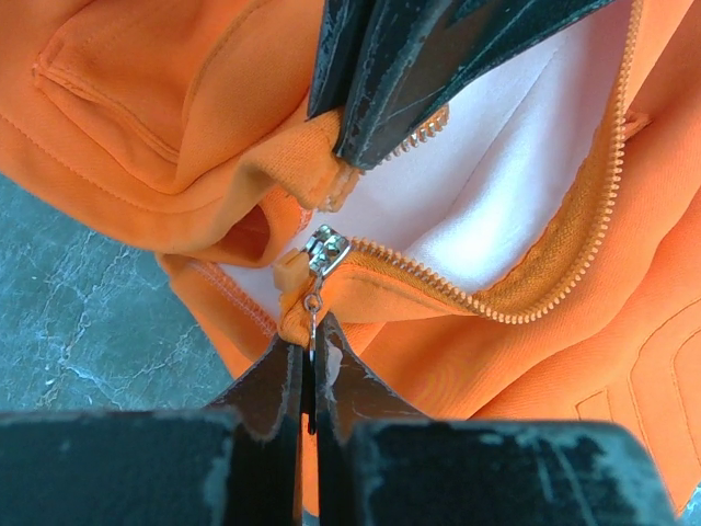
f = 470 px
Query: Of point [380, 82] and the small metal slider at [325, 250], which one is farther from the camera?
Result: the small metal slider at [325, 250]
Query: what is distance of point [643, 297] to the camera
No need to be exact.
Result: approx. 0.19 m
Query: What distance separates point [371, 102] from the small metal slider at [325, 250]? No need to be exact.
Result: approx. 0.04 m
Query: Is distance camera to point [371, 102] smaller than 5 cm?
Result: no
